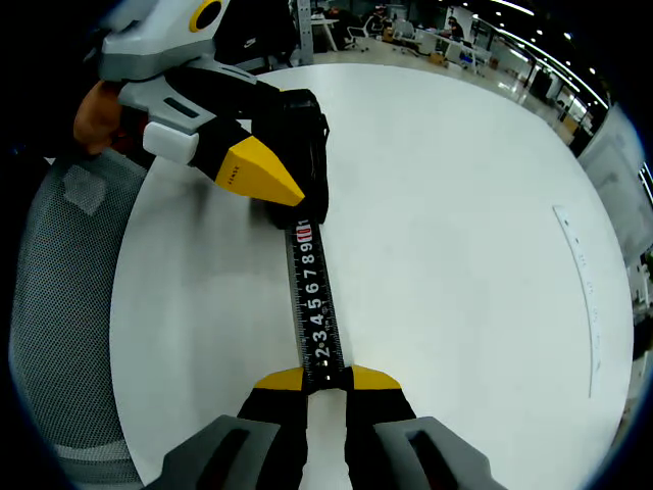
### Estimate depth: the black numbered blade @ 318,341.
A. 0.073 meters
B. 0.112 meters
B

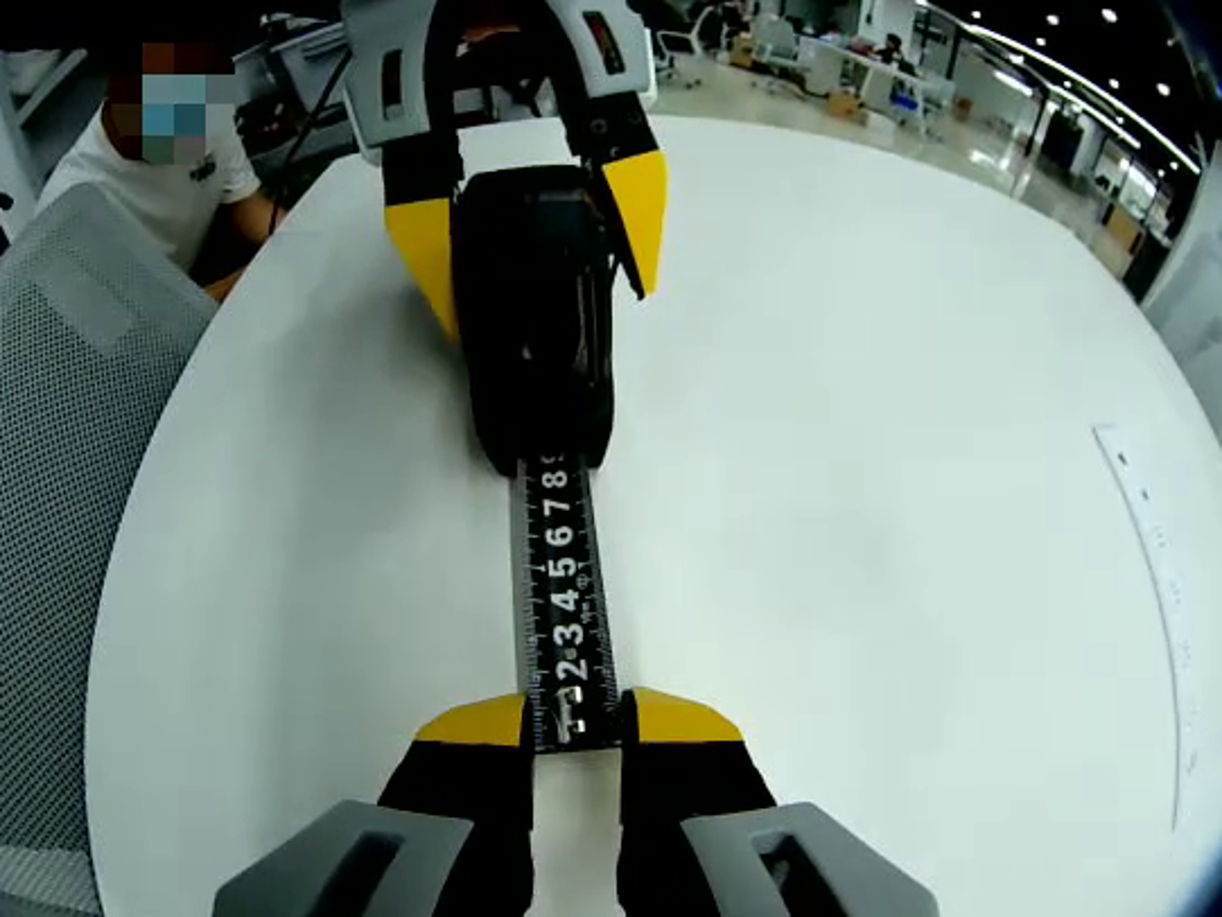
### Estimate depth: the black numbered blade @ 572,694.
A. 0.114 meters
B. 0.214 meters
A

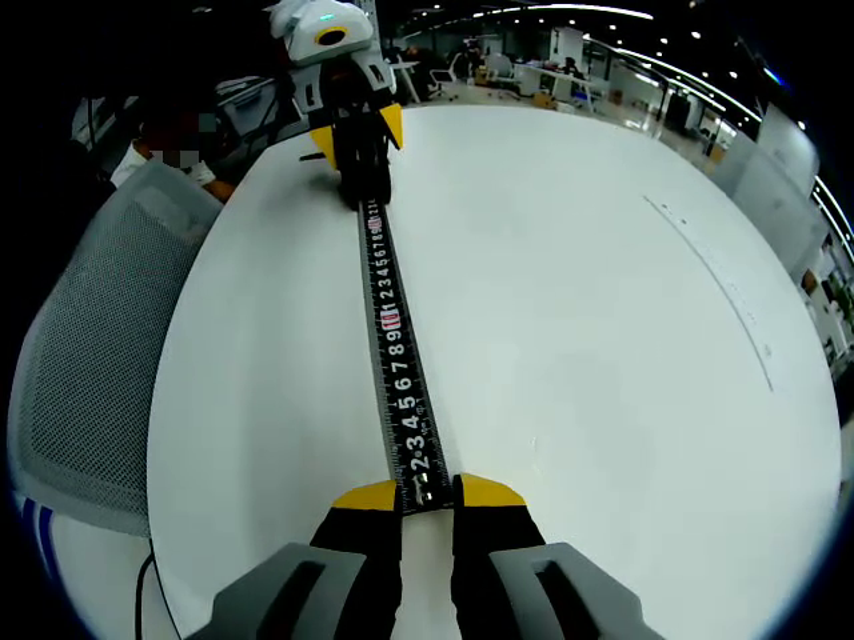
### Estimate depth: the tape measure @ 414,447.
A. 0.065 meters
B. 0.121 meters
B

